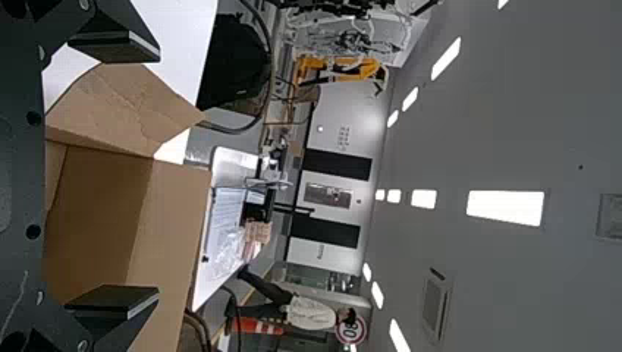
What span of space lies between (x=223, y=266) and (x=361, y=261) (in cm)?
727.6

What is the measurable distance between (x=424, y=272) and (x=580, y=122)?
3.044 metres

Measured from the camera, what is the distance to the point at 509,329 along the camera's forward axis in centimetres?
249.8

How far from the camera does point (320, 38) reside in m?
4.779

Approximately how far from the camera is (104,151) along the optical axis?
13.24 inches

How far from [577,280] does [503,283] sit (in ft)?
2.587

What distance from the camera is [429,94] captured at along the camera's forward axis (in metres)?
6.066

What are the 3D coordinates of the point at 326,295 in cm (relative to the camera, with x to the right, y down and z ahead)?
(37.3, 300.6, 787.9)

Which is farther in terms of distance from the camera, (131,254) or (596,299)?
(596,299)

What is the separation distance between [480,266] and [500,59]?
89.34 inches

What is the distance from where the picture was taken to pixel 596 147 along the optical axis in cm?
199.5

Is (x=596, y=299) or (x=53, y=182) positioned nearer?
(x=53, y=182)

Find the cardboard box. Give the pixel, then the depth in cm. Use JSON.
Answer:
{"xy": [101, 220], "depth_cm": 32.4}

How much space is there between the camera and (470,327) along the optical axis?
3086mm

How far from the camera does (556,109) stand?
7.992 feet

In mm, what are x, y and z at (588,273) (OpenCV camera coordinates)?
(1660, 592, 1881)

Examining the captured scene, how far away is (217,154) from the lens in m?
1.120
